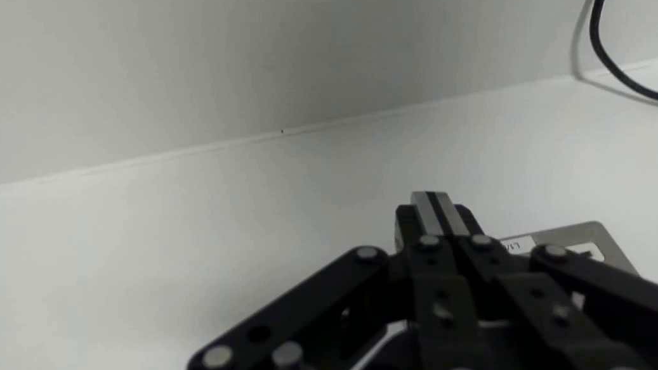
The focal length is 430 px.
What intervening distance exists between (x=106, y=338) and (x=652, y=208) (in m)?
0.38

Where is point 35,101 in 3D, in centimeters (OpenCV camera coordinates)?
(-24.5, -7.0, 37.1)

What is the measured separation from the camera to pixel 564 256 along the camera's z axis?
11.5cm

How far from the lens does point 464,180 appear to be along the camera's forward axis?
33.5cm

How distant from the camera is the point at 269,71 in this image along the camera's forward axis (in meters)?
0.37

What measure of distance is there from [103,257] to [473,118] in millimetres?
326

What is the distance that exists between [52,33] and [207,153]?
15.0 centimetres

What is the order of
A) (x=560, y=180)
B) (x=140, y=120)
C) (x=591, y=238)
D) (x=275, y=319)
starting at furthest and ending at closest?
(x=140, y=120) > (x=560, y=180) > (x=591, y=238) > (x=275, y=319)

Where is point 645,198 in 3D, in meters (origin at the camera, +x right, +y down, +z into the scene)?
(0.221, 0.010, 0.296)

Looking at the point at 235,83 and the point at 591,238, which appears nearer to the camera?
the point at 591,238

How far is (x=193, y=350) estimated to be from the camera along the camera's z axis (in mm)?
276

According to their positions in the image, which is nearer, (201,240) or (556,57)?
(201,240)

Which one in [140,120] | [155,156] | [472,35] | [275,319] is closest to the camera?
[275,319]

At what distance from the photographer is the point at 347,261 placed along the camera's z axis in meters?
0.12

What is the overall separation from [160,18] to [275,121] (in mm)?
127

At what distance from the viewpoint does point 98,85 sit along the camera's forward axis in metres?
0.36

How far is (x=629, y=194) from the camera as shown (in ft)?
0.99

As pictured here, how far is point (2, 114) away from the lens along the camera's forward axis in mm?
377

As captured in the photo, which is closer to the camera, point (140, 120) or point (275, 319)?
point (275, 319)

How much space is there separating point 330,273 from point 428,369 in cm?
4.4

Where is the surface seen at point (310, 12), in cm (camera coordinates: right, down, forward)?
(-1.4, -13.6, 33.7)

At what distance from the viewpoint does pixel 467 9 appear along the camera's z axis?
0.35 m

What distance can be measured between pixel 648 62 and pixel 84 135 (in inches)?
20.65
